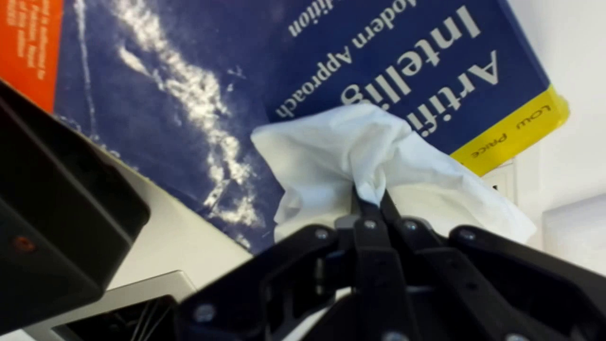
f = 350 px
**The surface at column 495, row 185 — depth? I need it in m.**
0.243 meters

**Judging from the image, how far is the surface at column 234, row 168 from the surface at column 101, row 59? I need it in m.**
0.076 meters

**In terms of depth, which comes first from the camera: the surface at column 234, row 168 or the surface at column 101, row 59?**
the surface at column 101, row 59

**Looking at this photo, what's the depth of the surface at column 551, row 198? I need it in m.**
0.255 meters

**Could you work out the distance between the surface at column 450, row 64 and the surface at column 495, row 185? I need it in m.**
0.121 meters

